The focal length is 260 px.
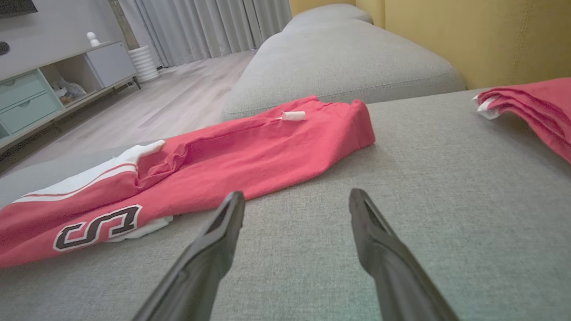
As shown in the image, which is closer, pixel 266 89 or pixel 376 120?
pixel 376 120

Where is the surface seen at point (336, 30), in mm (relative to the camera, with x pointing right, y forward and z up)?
(193, 991, 485)

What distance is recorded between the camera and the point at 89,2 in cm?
274.1

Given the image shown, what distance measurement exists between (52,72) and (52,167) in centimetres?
253.8

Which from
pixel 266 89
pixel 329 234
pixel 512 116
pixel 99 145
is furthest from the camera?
pixel 99 145

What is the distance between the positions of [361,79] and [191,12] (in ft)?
11.864

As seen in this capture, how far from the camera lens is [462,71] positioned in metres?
0.572

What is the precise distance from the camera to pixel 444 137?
24.1cm

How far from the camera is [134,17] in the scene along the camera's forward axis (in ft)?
11.101

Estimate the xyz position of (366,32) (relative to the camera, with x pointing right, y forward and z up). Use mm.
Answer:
(271, 882, 429)

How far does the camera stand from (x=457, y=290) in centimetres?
12.5

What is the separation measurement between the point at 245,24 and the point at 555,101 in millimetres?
3735

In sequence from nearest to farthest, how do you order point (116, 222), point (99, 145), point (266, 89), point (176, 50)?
point (116, 222)
point (266, 89)
point (99, 145)
point (176, 50)

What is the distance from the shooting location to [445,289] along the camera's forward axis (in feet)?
0.418

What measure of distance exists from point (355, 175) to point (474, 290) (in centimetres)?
11.3

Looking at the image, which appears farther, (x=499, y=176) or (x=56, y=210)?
(x=56, y=210)

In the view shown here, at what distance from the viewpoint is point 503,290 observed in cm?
12.1

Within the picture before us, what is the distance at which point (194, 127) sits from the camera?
5.023ft

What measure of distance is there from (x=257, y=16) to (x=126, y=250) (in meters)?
3.683

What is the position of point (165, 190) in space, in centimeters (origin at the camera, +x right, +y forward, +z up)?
(-10.1, 21.9, -2.5)

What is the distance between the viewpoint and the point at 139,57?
2.971 m

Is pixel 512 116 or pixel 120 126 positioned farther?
pixel 120 126

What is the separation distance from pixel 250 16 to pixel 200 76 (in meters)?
1.221
